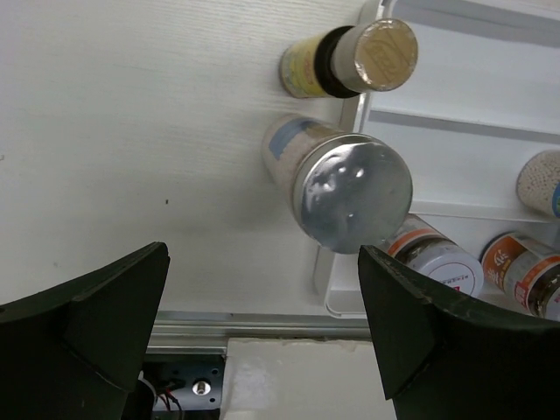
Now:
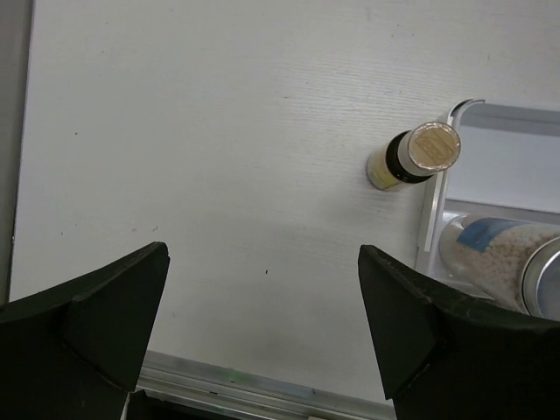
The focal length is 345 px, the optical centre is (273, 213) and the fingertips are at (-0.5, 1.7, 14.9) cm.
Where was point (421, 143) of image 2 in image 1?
[372, 50]
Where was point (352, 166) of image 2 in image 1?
[262, 67]
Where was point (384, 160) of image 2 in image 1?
[311, 66]
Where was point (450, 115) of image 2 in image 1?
[380, 4]
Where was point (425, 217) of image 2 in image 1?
[345, 131]
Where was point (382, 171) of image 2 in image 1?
[307, 79]
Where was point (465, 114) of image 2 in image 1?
[398, 3]
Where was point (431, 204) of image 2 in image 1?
[354, 117]
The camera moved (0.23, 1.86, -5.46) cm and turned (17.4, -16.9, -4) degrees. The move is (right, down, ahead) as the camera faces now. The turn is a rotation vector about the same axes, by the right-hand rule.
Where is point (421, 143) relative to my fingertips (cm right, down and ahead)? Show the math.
In image 1: (372, 50)
Lens distortion: small
Corrected for the turn = (372, 50) rotated by (-17.4, 16.9, 4) degrees = (489, 163)
Shift in x = 489 - 421 = 68 px
Pixels from centre = 489 - 273 = 216 px
Depth = (focal length * move right - pixels from centre * move ahead) / shift = (345 * 0.23 - 216 * (-5.46)) / 68 = (79.35 - (-1179.36)) / 68 = 1258.71 / 68 = 18.5 cm
Right of the camera = (x - centre x) * depth / focal length = (421 - 273) * 18.5 / 345 = 7.9 cm
Down from the camera = (y - centre y) * depth / focal length = (143 - 213) * 18.5 / 345 = -3.8 cm
From the fingertips = (right, down, depth) - fingertips = (7.9, -3.8, 18.5) - (-0.5, 1.7, 14.9) = (8.4, -5.5, 3.6) cm
Is that point where the fingertips would close? no
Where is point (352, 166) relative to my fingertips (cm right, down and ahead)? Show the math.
In image 1: (262, 67)
Lens distortion: small
Corrected for the turn = (262, 67) rotated by (-17.4, 16.9, 4) degrees = (370, 180)
Shift in x = 370 - 352 = 18 px
Pixels from centre = 370 - 273 = 97 px
Depth = (focal length * move right - pixels from centre * move ahead) / shift = (345 * 0.23 - 97 * (-5.46)) / 18 = (79.35 - (-529.62)) / 18 = 608.97 / 18 = 33.8 cm
Right of the camera = (x - centre x) * depth / focal length = (352 - 273) * 33.8 / 345 = 7.7 cm
Down from the camera = (y - centre y) * depth / focal length = (166 - 213) * 33.8 / 345 = -4.6 cm
From the fingertips = (right, down, depth) - fingertips = (7.7, -4.6, 33.8) - (-0.5, 1.7, 14.9) = (8.2, -6.3, 18.9) cm
Is that point where the fingertips would close? no
